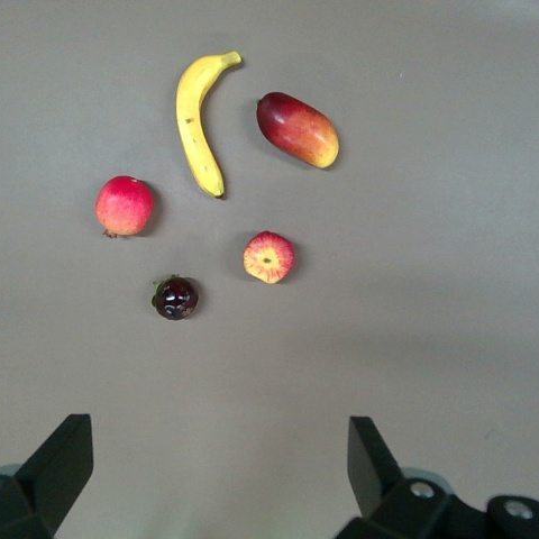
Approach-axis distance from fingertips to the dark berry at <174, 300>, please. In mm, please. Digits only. 430
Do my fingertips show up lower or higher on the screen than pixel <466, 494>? higher
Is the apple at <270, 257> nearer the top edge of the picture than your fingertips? yes
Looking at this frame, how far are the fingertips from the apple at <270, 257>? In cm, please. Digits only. 40.9
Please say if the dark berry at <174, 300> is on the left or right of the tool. left
